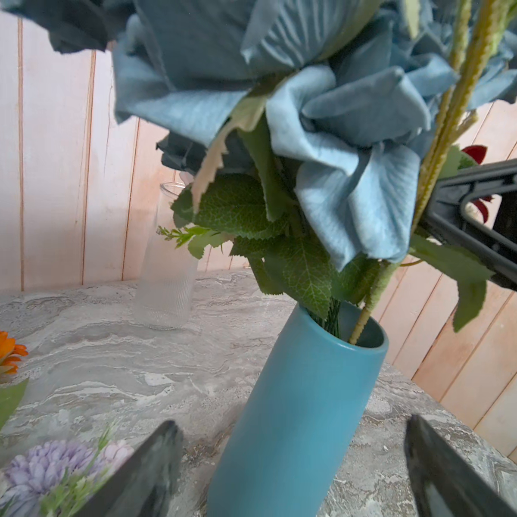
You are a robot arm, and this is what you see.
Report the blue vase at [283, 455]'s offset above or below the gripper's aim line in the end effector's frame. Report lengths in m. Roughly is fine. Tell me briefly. A correction of 0.10 m down.
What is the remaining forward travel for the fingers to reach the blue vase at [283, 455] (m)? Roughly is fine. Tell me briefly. Roughly 0.06 m ahead of the tips.
